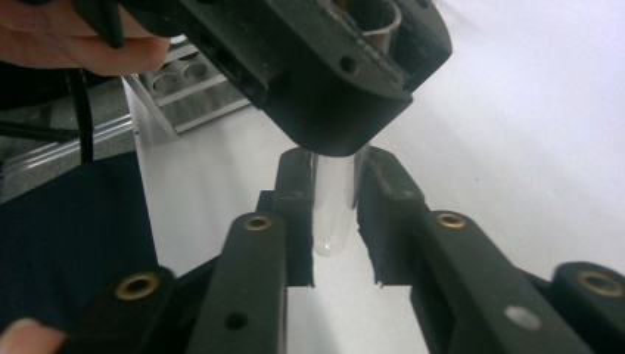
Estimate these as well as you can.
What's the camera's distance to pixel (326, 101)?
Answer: From the viewpoint of this photo, pixel (326, 101) is 0.068 m away.
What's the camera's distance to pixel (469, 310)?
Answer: From the viewpoint of this photo, pixel (469, 310) is 0.053 m away.
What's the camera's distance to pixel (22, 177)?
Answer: From the viewpoint of this photo, pixel (22, 177) is 1.140 m away.
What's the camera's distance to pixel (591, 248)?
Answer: From the viewpoint of this photo, pixel (591, 248) is 0.181 m away.
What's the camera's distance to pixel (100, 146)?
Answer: From the viewpoint of this photo, pixel (100, 146) is 1.167 m away.
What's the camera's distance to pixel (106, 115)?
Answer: From the viewpoint of this photo, pixel (106, 115) is 1.247 m away.
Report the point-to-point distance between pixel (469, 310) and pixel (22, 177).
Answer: The distance from pixel (469, 310) to pixel (22, 177) is 1.520 m.
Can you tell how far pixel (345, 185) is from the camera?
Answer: From where the picture was taken, pixel (345, 185) is about 0.089 m away.
